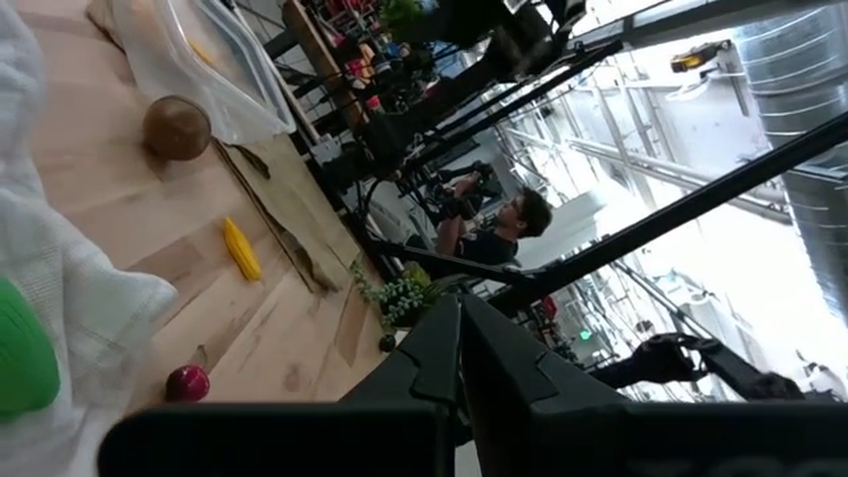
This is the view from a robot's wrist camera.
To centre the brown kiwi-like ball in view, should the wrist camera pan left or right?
left

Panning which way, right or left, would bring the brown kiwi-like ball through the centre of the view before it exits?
left

